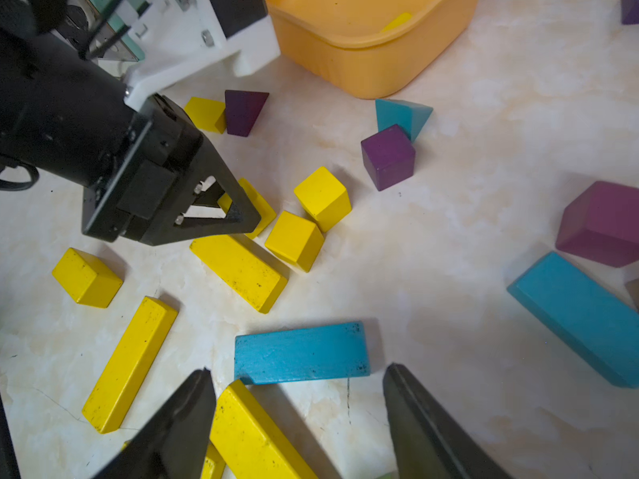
[request] As seen in the photo, which lies farther from the camera: the spot at [528, 423] or the spot at [40, 58]? Use a full sentence.
[reply] From the camera's viewpoint, the farther of the spot at [528, 423] and the spot at [40, 58] is the spot at [528, 423].
[request] Give an estimate of the distance between the spot at [107, 308] and the yellow bar at [256, 436]. Measure in m. Round it. Use a full sentence.
[reply] Going straight from the spot at [107, 308] to the yellow bar at [256, 436] covers 0.19 m.
[request] Depth ordering question: the spot at [50, 122] in front of the yellow bar at [256, 436] relative to the camera?
[reply] Yes.
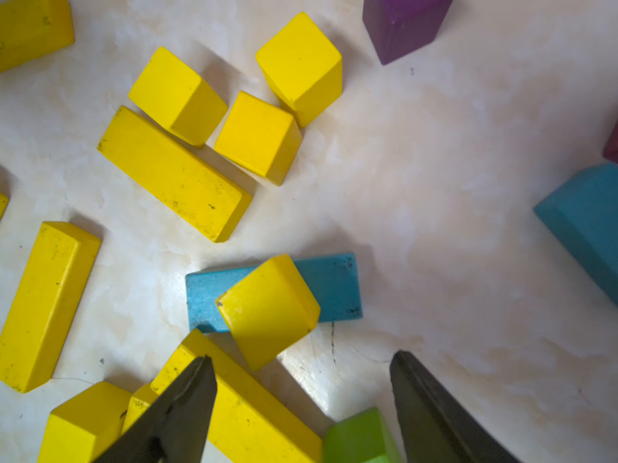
[request] As seen in the photo, which lies farther from the camera: the teal bar at [335, 281] or the yellow cube at [267, 303]? Use a full sentence.
[reply] From the camera's viewpoint, the farther of the teal bar at [335, 281] and the yellow cube at [267, 303] is the teal bar.
[request] Give an estimate of the distance between the yellow cube at [267, 303] and the teal bar at [335, 281]. Measure in m. Round it. Use a full sentence.
[reply] Going straight from the yellow cube at [267, 303] to the teal bar at [335, 281] covers 0.04 m.
[request] Depth ordering question: the spot at [422, 389] in front of the green block at [358, 437] relative to the camera?
[reply] Yes.
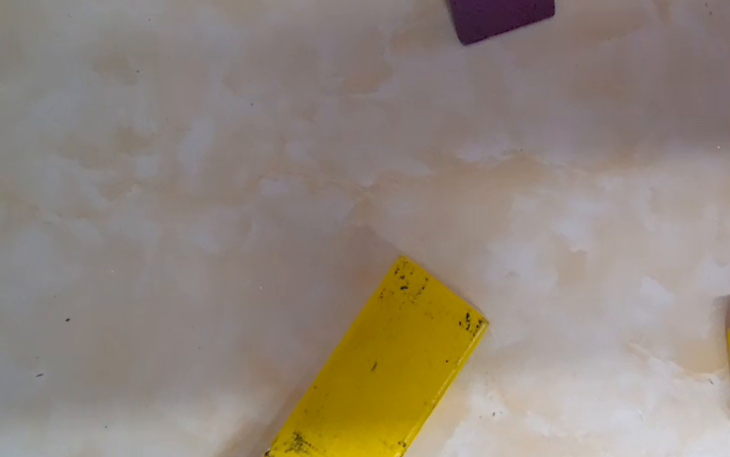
[request] Give an estimate of the distance between the spot at [32, 262] and the flat scuffed bar at [345, 426]. Measure in m. Round it. Use a full sentence.
[reply] Going straight from the spot at [32, 262] to the flat scuffed bar at [345, 426] covers 0.09 m.
[request] Depth ordering question: the spot at [32, 262] in front of the flat scuffed bar at [345, 426] relative to the camera?
[reply] No.
